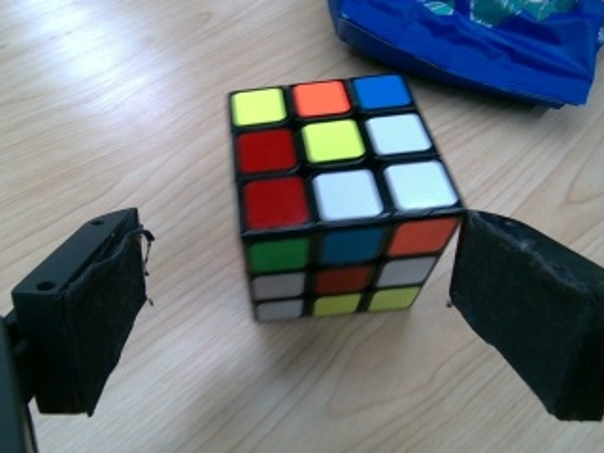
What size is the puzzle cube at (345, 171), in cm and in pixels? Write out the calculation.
Actual size ~ 7.6 cm
Edge pixels: (336, 79), (360, 310)
Size in the image = sqrt((360 - 336)**2 + (310 - 79)**2) = 232 px
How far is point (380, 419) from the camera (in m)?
0.124
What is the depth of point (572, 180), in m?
0.169
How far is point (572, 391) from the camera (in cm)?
6.5
